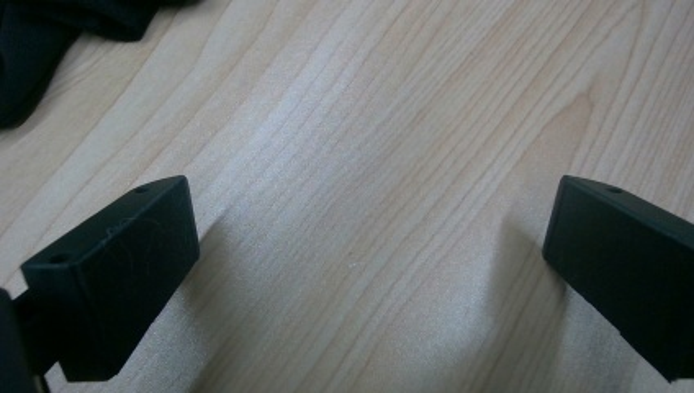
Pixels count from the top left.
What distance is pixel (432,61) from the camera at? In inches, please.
around 4.7in
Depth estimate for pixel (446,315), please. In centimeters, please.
around 8.9cm
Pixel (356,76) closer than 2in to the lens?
nope
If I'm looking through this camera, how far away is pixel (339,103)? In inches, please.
around 4.5in
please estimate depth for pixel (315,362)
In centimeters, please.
around 8.5cm
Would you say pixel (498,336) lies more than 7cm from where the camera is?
yep
